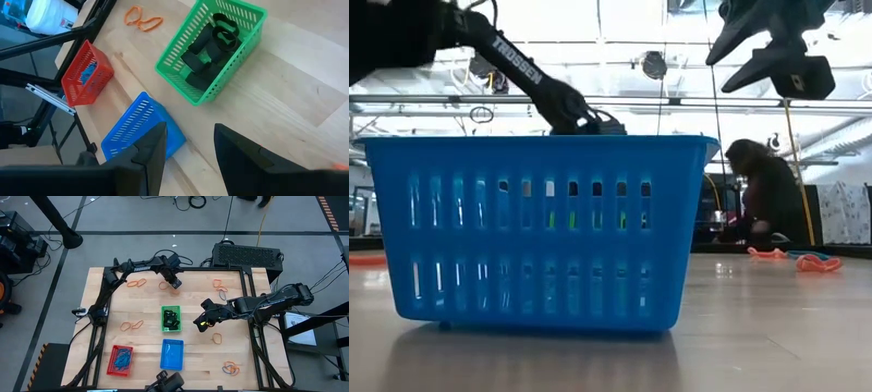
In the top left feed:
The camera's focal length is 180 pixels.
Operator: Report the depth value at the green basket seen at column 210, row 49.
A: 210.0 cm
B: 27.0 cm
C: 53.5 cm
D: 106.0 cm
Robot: B
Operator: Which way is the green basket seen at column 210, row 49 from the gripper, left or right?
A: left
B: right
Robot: B
